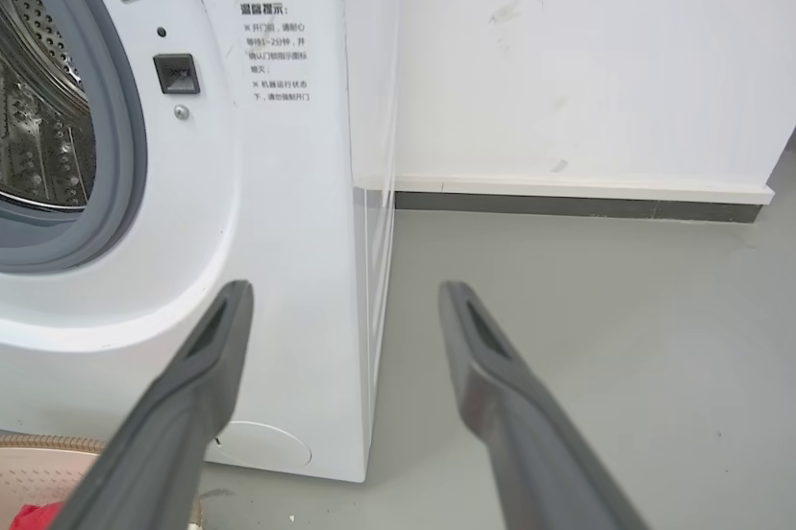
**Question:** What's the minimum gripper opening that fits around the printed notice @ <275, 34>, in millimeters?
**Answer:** About 33 mm.

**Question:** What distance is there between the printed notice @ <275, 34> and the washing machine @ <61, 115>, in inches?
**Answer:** About 23.6 in.

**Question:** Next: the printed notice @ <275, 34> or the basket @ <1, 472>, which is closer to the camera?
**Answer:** The printed notice.

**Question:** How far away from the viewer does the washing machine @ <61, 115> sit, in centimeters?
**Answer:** About 68.2 cm.

